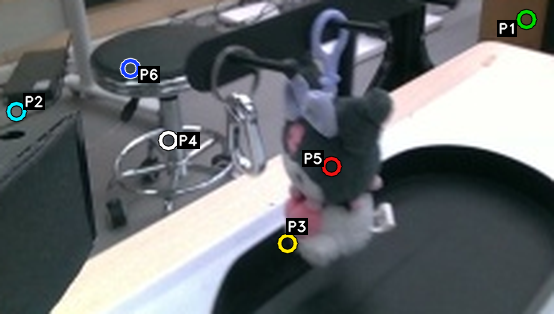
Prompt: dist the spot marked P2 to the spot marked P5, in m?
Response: 1.9m

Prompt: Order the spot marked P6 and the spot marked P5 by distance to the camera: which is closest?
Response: the spot marked P5

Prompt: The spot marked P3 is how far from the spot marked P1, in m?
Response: 2.1m

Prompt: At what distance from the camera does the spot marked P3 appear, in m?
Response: 0.4m

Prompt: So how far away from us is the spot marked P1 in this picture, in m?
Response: 2.1m

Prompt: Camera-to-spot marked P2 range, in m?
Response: 2.0m

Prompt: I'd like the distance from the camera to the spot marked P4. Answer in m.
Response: 1.5m

